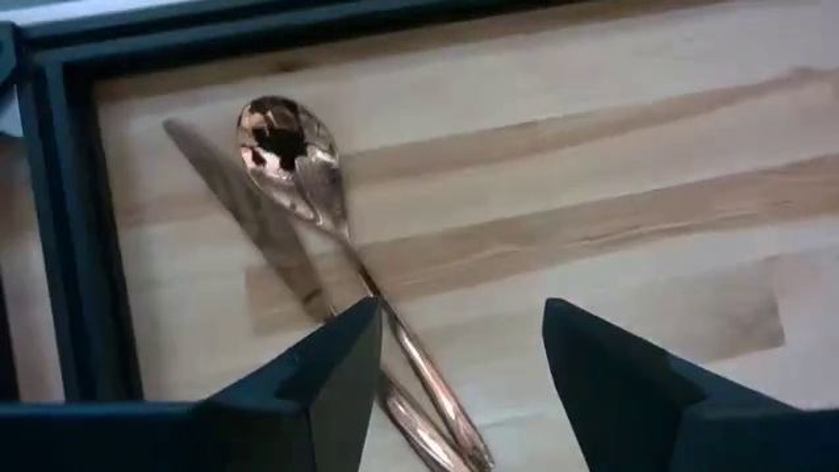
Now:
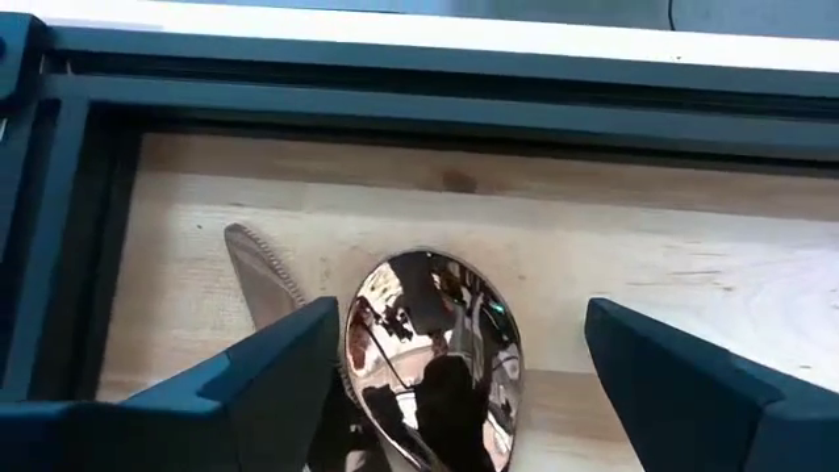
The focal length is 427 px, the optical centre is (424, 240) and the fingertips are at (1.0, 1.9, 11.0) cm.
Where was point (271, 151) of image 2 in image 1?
[173, 76]
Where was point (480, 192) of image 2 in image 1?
[301, 69]
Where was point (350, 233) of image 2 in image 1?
[233, 109]
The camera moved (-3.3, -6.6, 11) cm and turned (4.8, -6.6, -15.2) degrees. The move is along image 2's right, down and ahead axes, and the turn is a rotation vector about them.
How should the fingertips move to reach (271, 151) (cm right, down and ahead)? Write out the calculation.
Match in image 1: (173, 76)
Lens distortion: small
Without the rotation = (173, 76) rotated by (-4.8, 6.6, 15.2) degrees = (283, 74)
Parallax in y = 74 − 151 = -77 px
Pixels from centre = 74 − 240 = -166 px
Depth = (focal length × move down − pixels from centre × move ahead) ÷ parallax = (427 × (-6.6) − (-166) × 11) ÷ (-77) = (-2818.2 − (-1826)) ÷ (-77) = -992.2 ÷ (-77) = 12.9 cm
Right of the camera = (x − centre x) × depth ÷ focal length = (271 − 424) × 12.9 ÷ 427 = -4.6 cm
Down from the camera = (y − centre y) × depth ÷ focal length = (151 − 240) × 12.9 ÷ 427 = -2.7 cm
Offset = (right, down, depth) − fingertips = (-4.6, -2.7, 12.9) − (1.0, 1.9, 11.0) = (-5.6, -4.6, 1.9) cm
Would the fingertips close on that exact spot? no
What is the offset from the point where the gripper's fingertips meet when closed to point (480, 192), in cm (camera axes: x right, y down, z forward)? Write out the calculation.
Match in image 1: (301, 69)
Lens distortion: small
Without the rotation = (301, 69) rotated by (-4.8, 6.6, 15.2) degrees = (397, 93)
Parallax in y = 93 − 192 = -99 px
Pixels from centre = 93 − 240 = -147 px
Depth = (focal length × move down − pixels from centre × move ahead) ÷ parallax = (427 × (-6.6) − (-147) × 11) ÷ (-99) = (-2818.2 − (-1617)) ÷ (-99) = -1201.2 ÷ (-99) = 12.1 cm
Right of the camera = (x − centre x) × depth ÷ focal length = (480 − 424) × 12.1 ÷ 427 = 1.6 cm
Down from the camera = (y − centre y) × depth ÷ focal length = (192 − 240) × 12.1 ÷ 427 = -1.4 cm
Offset = (right, down, depth) − fingertips = (1.6, -1.4, 12.1) − (1.0, 1.9, 11.0) = (0.6, -3.3, 1.1) cm
Would the fingertips close on that exact spot? no
